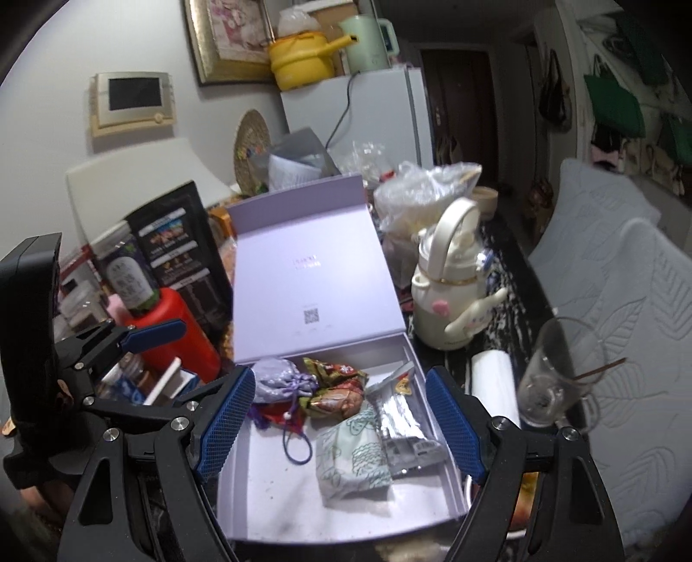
Prompt: I want to know how far the dark wooden door located at column 462, row 116 is from the lid located at column 312, row 276.
Response: approx. 3610 mm

Prompt: Can you see whether the lid located at column 312, row 276 or the white fridge located at column 381, row 116 is farther from the camera?
Response: the white fridge

Prompt: dist the black marbled counter located at column 514, row 276 to the white fridge located at column 381, row 116?
Response: approx. 678 mm

Prompt: Can you tell how far the dark wooden door located at column 462, row 116 is from the camera?
Response: approx. 2622 mm

Prompt: Give me the range from the camera to the black marbled counter located at column 514, row 276.
Response: approx. 434 mm

Prompt: What's the distance from my viewpoint to the spot at pixel column 362, row 88?
Response: approx. 692 mm

Prompt: is the camera less than 400 mm away from the spot at pixel column 332, row 150
Response: no

